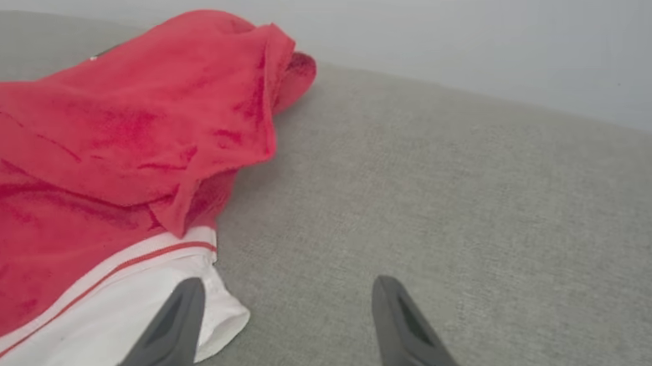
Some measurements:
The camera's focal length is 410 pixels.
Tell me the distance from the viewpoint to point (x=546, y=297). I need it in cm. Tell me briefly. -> From the lens, point (x=546, y=297) is about 21.0 cm away.
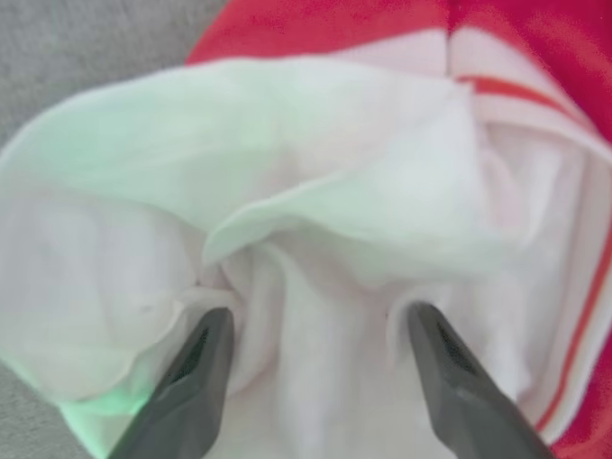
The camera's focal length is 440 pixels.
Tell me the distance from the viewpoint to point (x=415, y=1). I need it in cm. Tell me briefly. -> From the lens, point (x=415, y=1) is about 10.0 cm away.
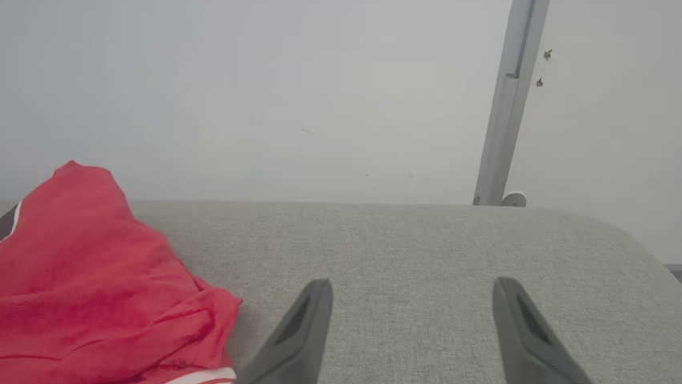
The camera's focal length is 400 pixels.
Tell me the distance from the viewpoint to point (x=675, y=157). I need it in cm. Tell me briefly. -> From the lens, point (x=675, y=157) is about 60.1 cm away.
